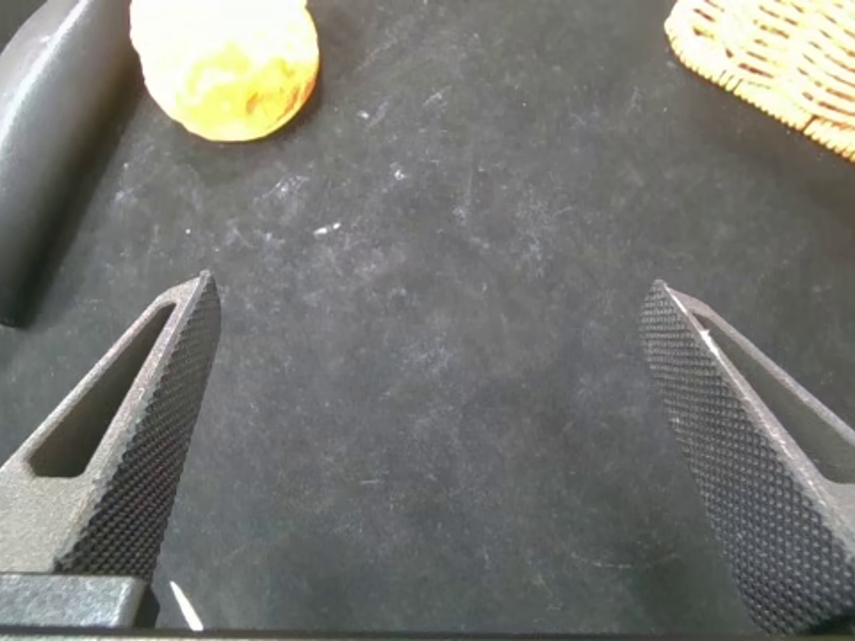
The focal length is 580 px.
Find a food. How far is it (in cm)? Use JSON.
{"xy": [225, 50], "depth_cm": 22.3}
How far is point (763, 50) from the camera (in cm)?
19.2
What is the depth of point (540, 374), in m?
0.195
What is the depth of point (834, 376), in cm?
17.5
